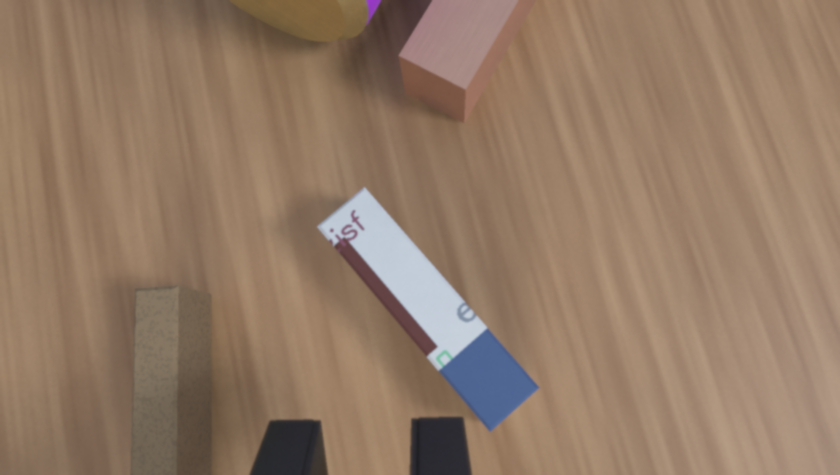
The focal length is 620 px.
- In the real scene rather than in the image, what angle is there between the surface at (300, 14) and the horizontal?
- 90 degrees
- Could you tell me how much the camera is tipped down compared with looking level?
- 79 degrees
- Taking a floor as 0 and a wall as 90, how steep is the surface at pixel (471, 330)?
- 0 degrees
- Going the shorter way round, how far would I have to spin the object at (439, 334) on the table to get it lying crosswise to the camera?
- 49 degrees
